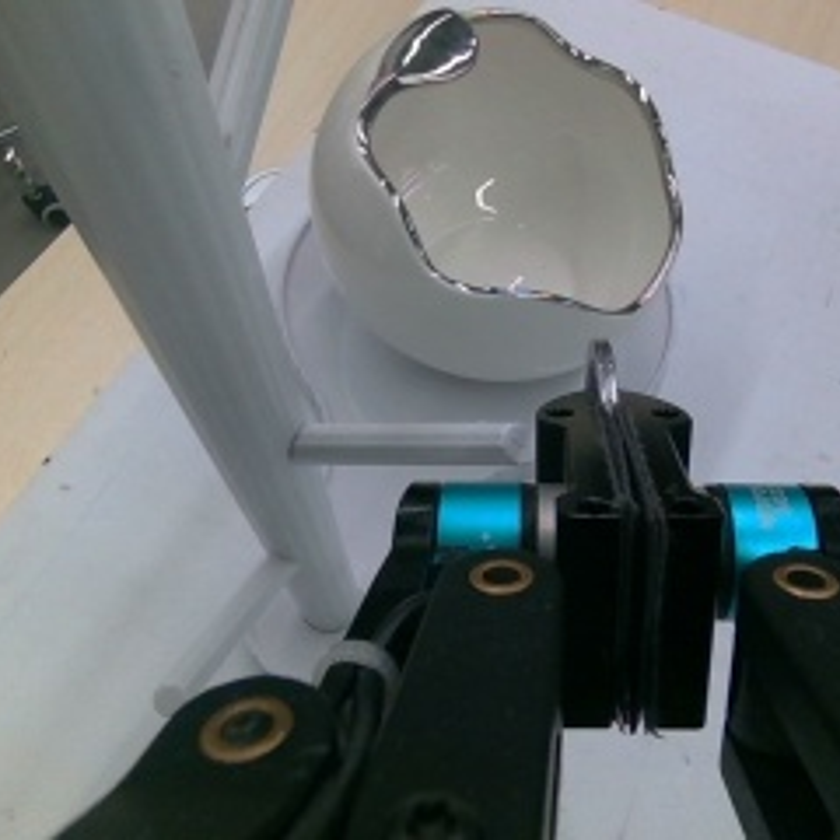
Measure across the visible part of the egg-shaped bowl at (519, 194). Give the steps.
Physical size ≈ 13.4 cm
Edge pixels: (309, 187), (679, 203)
Apparent size = √((679 - 309)² + (203 - 187)²) = 370 px
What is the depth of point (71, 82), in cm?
7.4
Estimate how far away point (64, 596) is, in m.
0.255
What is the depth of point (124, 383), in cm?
29.7
